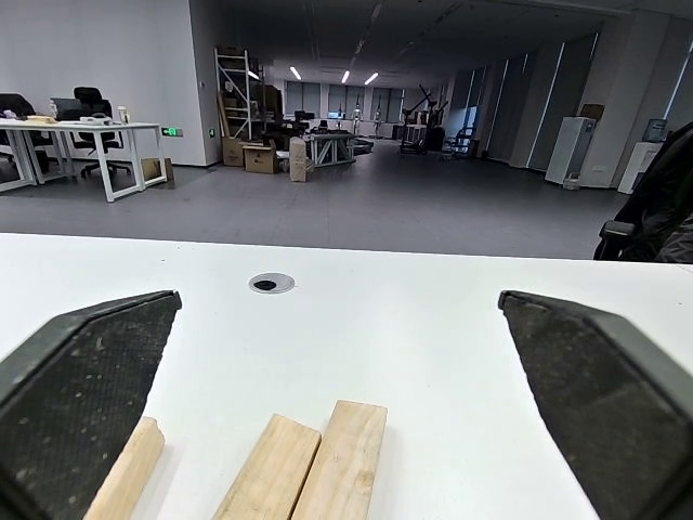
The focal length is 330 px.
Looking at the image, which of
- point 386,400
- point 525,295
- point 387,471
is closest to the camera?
point 525,295

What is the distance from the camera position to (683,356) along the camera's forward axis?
0.34 m

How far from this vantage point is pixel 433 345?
33.0cm

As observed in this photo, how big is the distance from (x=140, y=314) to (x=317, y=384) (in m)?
0.21

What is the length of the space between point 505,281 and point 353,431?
358mm

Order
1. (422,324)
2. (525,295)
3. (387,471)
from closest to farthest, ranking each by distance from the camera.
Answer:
(525,295), (387,471), (422,324)

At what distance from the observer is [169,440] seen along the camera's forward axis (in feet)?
0.72

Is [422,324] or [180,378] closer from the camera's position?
[180,378]

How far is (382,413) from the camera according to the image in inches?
8.87

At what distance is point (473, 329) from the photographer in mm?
358

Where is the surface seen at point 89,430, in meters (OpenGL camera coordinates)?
(-0.046, -0.027, -0.060)

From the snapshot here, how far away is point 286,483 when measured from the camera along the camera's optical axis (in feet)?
0.59

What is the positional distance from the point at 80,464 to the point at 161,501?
0.17 metres

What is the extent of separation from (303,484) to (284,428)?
36mm

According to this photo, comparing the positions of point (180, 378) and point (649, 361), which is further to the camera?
point (180, 378)

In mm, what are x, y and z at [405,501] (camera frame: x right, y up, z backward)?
(38, -129, -195)

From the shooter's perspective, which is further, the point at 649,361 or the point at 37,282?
the point at 37,282

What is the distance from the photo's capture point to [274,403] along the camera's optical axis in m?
0.25

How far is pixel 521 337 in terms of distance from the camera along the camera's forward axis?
0.09 meters

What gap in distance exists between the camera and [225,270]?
0.45 metres

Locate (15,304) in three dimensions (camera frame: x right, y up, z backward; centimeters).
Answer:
(-34.7, -2.5, -34.7)

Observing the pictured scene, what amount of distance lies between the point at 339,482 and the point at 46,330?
0.550 ft

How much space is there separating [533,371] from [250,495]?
0.526ft
